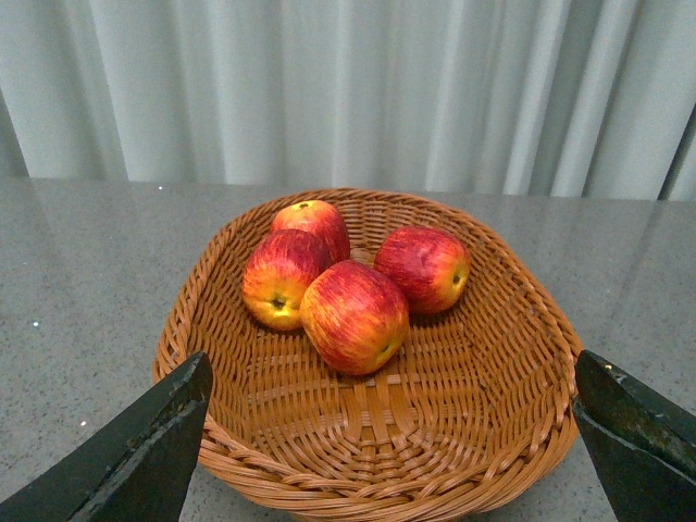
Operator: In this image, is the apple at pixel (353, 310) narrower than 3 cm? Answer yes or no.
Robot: No
